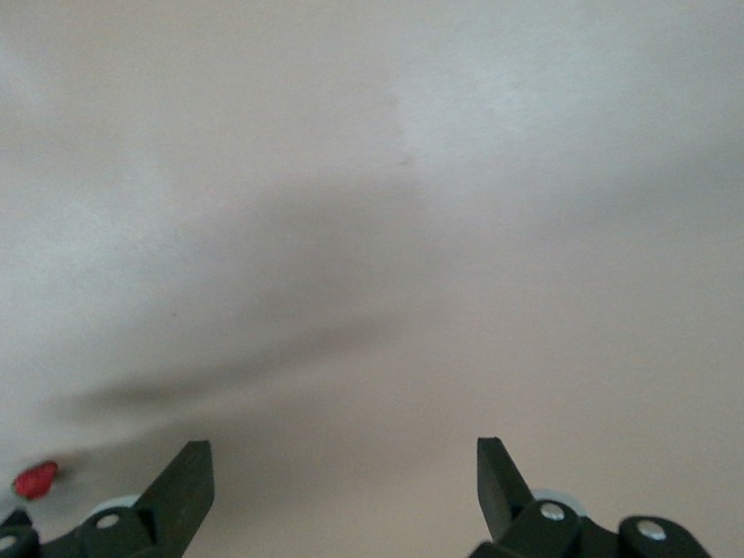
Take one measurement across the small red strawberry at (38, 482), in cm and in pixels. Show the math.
True span: about 3.0 cm
Edges: (30, 467), (44, 494)
Apparent span = sqrt((44 - 30)^2 + (494 - 467)^2) = 30 px
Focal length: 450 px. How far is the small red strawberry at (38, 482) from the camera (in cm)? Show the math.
Distance = focal length * true span / apparent span = 450 * 3.0 / 30 = 45.0 cm
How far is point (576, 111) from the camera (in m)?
0.353
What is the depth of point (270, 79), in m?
0.355
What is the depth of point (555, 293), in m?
0.393
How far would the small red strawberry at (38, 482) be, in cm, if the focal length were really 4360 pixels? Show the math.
Distance = focal length * true span / apparent span = 4360 * 3.0 / 30 = 436.0 cm
